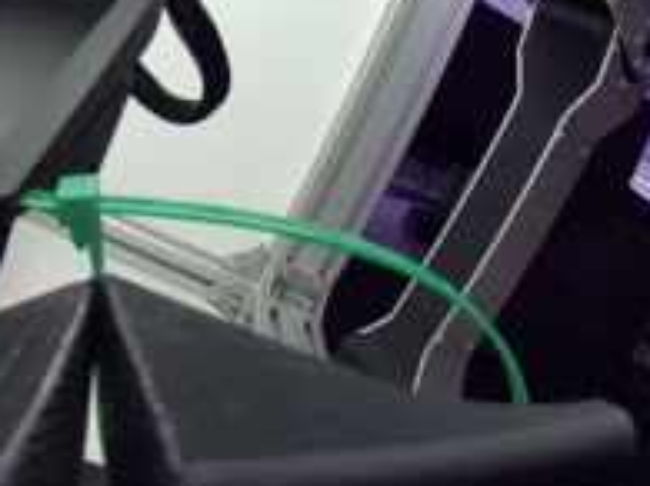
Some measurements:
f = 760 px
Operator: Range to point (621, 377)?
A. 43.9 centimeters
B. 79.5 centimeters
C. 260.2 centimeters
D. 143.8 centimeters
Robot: D
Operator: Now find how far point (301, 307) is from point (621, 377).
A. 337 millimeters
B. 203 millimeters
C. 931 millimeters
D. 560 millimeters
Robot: C
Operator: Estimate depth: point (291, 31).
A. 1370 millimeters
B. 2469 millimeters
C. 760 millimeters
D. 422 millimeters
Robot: C
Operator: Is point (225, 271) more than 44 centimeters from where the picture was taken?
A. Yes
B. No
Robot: A
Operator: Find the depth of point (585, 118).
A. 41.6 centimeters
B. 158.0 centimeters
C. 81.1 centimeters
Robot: A
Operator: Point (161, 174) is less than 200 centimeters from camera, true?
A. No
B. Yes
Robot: B
